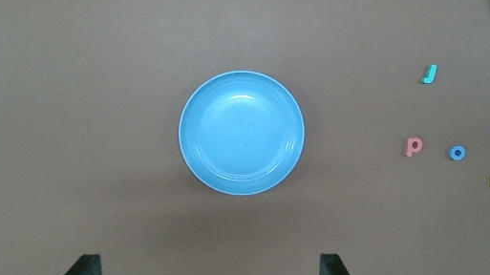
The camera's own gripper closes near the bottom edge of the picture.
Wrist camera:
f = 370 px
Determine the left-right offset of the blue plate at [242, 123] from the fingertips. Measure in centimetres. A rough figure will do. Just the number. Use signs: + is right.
2

